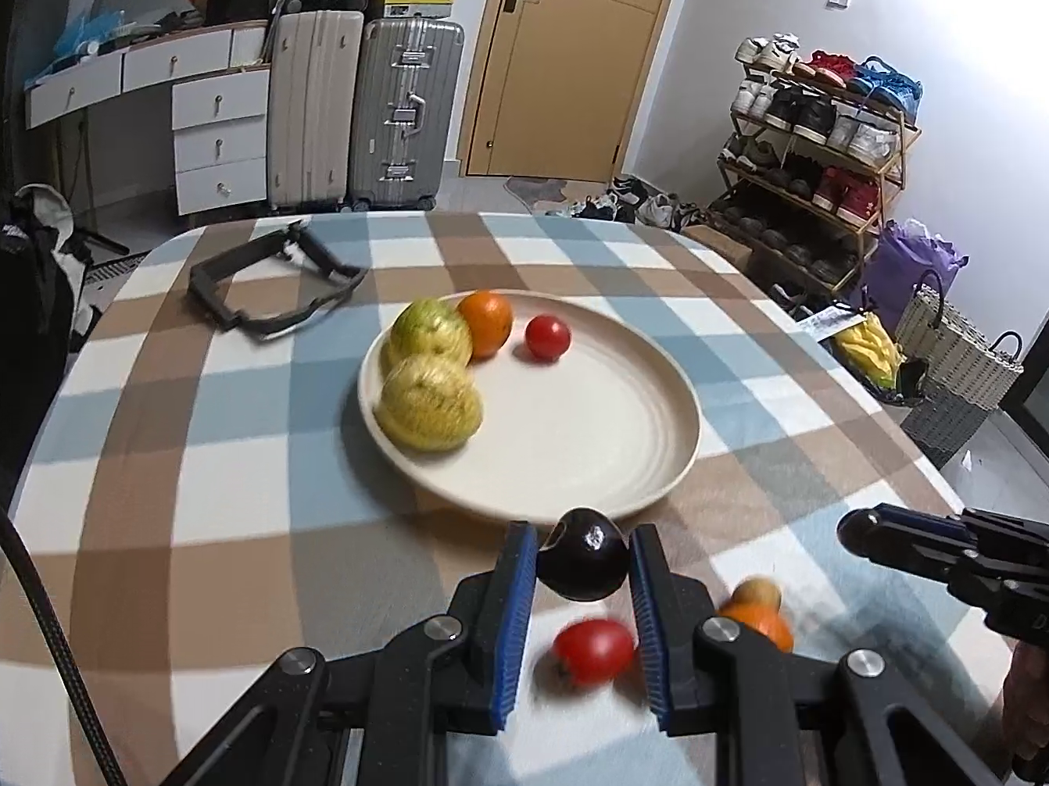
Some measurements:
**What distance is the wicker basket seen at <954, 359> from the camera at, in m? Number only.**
0.831

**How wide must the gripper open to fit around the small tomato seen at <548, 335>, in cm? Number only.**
3.2

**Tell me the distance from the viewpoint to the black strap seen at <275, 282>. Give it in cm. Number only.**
33.0

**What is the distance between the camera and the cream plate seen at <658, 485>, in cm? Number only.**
24.7

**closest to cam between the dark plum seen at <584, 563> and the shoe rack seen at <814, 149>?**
dark plum

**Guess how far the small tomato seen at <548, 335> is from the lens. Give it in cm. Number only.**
31.3

